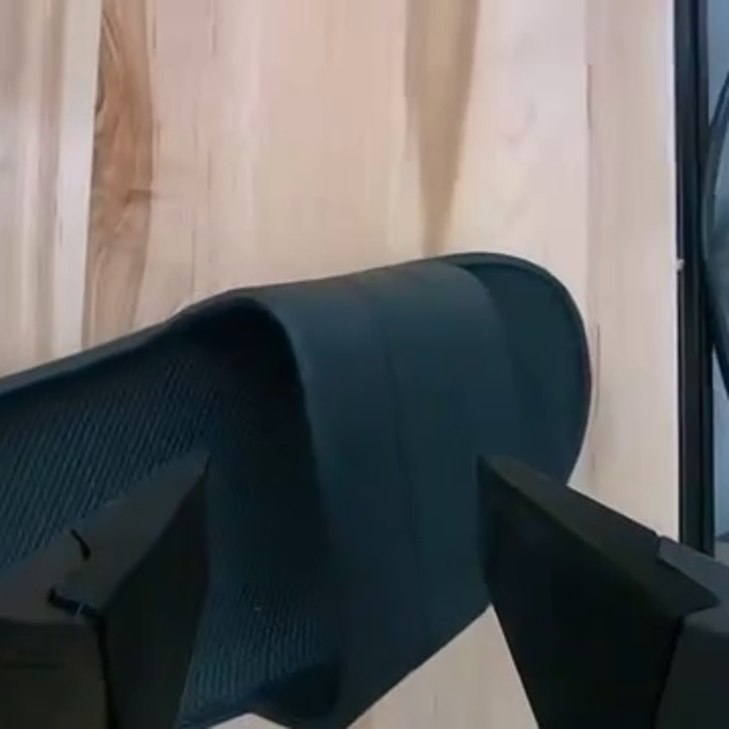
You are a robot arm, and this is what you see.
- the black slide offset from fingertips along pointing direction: 55 mm.
